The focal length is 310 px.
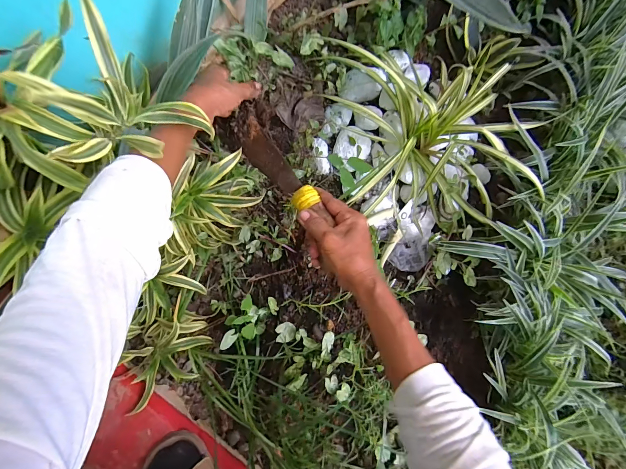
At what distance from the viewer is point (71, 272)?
21.0 centimetres

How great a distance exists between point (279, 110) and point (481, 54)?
0.44 metres

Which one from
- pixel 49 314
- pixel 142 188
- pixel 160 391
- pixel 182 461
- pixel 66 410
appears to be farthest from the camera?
pixel 160 391

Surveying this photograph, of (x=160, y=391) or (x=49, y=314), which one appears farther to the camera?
(x=160, y=391)

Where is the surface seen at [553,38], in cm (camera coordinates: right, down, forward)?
(48.3, -39.2, 63.1)

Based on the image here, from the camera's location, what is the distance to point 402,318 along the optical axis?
12.64 inches

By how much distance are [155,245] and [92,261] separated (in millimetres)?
65

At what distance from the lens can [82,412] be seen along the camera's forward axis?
0.18 metres

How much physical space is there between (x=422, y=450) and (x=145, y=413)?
15.57 inches

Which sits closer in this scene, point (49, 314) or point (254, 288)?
point (49, 314)

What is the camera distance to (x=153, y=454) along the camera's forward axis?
44.5 cm

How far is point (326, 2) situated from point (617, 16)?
544 mm

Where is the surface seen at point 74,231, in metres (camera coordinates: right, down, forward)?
(-0.170, -0.002, 0.223)

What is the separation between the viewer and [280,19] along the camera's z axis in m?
0.64

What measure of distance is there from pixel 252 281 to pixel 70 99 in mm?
404

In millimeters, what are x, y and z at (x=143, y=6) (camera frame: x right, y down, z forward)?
(-242, -325, 449)

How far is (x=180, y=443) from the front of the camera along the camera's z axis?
0.45 meters

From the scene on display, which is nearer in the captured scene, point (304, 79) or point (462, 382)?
point (462, 382)

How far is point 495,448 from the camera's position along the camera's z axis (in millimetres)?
254

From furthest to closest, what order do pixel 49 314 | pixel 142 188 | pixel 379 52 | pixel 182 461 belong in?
pixel 379 52, pixel 182 461, pixel 142 188, pixel 49 314

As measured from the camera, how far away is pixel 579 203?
1.752 ft

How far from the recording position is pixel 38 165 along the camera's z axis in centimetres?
29.0

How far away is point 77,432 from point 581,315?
25.39 inches
